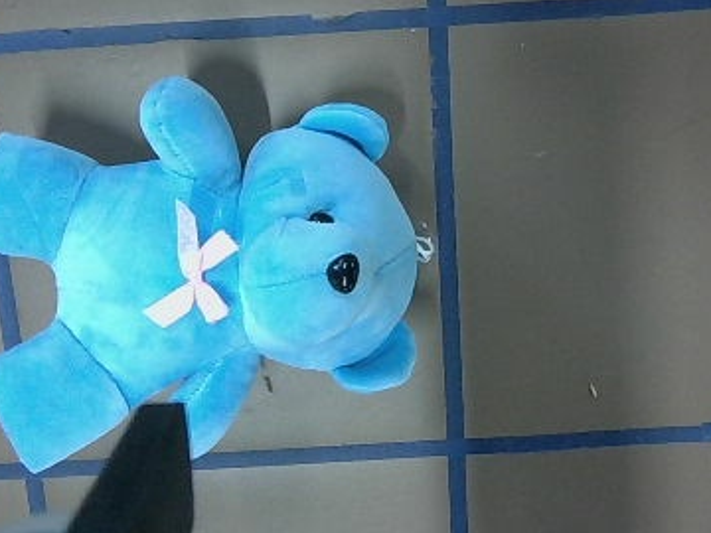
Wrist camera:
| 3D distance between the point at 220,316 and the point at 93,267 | 62 millimeters |
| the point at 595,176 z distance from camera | 467 millimeters |
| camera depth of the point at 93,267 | 423 millimeters |
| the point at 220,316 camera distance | 421 millimeters |
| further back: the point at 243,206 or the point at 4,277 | the point at 4,277 |
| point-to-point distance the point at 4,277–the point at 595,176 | 314 millimeters |
